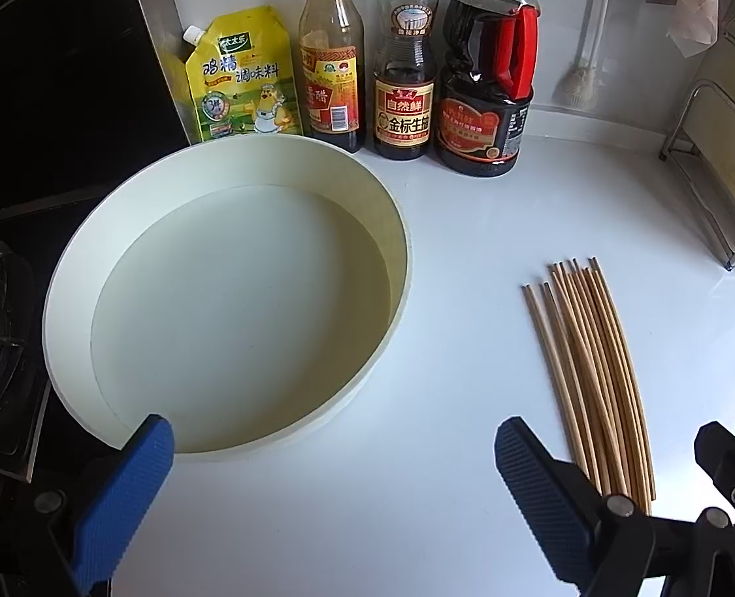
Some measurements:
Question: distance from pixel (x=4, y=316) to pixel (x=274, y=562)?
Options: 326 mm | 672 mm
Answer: 326 mm

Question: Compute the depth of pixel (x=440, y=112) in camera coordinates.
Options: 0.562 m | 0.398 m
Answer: 0.398 m

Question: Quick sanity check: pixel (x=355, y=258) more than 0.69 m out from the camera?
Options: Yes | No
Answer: No

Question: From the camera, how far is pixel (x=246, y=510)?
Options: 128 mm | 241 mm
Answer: 241 mm

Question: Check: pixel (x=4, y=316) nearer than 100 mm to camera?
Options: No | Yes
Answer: No

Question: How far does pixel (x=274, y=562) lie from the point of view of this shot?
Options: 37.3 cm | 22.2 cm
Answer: 22.2 cm

